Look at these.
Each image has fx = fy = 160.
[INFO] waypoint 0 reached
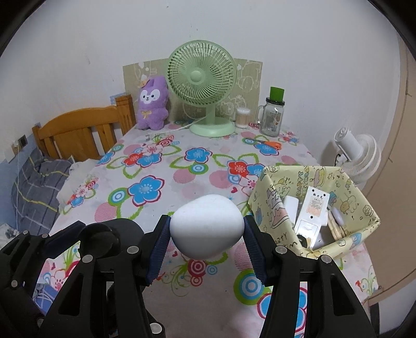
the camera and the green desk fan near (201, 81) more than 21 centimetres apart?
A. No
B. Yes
B. Yes
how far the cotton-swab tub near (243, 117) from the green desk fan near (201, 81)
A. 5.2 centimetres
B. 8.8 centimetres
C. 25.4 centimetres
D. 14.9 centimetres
C. 25.4 centimetres
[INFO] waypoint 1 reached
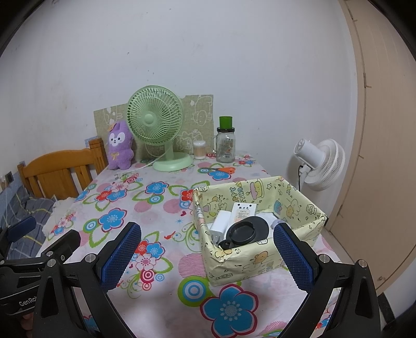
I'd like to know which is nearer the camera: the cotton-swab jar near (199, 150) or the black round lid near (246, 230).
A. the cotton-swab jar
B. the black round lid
B. the black round lid
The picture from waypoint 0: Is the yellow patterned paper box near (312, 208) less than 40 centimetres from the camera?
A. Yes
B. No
A. Yes
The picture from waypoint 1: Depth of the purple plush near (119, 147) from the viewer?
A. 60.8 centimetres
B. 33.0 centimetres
A. 60.8 centimetres
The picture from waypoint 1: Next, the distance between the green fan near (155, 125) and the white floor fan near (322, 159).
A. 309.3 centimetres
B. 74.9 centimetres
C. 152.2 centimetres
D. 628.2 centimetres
B. 74.9 centimetres
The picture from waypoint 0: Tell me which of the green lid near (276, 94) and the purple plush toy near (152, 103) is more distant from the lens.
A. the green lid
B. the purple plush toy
B. the purple plush toy
